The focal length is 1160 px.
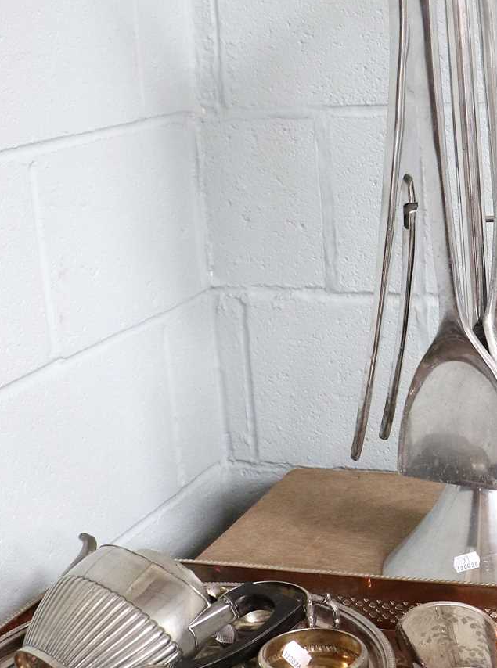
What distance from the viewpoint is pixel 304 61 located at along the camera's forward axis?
40.7 inches

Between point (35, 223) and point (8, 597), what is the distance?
0.89 feet

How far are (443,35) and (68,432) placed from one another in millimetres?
415

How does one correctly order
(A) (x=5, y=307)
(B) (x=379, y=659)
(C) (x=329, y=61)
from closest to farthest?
(B) (x=379, y=659), (A) (x=5, y=307), (C) (x=329, y=61)

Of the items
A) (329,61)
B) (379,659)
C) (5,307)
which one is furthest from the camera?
(329,61)

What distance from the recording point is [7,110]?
2.69 feet

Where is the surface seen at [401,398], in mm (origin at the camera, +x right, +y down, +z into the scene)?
(139, 59, 1056)

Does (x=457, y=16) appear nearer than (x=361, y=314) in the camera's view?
Yes

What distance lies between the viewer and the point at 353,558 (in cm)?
89

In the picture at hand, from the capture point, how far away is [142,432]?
102cm

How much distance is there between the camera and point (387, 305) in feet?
3.45

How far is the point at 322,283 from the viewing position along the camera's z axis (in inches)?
42.2

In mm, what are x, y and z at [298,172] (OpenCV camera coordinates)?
(45, -146, 1057)

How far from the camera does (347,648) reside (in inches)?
26.8

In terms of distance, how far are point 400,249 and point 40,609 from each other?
1.56 ft

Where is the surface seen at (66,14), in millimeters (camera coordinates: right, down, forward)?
(-135, -238, 886)

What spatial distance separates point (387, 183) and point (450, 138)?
0.21m

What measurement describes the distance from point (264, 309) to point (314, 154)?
15cm

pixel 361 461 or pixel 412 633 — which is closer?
pixel 412 633

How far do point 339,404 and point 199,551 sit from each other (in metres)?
0.20

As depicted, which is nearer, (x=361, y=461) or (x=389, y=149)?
(x=389, y=149)

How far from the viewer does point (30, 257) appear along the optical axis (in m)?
0.85

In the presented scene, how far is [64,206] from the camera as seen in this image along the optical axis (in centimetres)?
89
